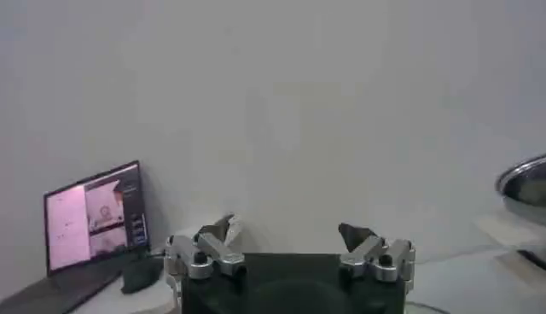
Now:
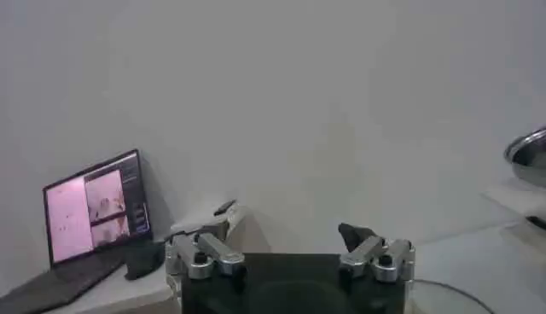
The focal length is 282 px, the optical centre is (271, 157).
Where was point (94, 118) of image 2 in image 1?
[97, 128]
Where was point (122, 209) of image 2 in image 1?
[121, 219]
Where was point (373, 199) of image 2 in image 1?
[369, 218]
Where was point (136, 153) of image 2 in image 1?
[137, 164]
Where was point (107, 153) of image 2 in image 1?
[108, 162]
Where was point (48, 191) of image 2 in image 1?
[48, 198]
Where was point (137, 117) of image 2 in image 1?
[140, 129]
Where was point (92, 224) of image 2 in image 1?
[90, 233]
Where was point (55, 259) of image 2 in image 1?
[52, 267]
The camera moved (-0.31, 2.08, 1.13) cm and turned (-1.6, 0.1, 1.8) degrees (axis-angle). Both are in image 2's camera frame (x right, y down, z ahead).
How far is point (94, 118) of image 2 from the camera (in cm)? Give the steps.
Match in image 1: (97, 128)
Lens distortion: small
With the camera's turn undone = (97, 128) rotated by (1.6, -0.1, -1.8) degrees = (95, 126)
Parallax in y = 126 - 118 = 8 px, too small to triangulate
Estimated depth ≈ 83.4 cm
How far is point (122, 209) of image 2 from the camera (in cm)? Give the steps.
Match in image 1: (121, 219)
Lens distortion: small
With the camera's turn undone = (121, 219) rotated by (1.6, -0.1, -1.8) degrees = (123, 215)
Parallax in y = 215 - 209 = 6 px, too small to triangulate
Estimated depth ≈ 78.7 cm
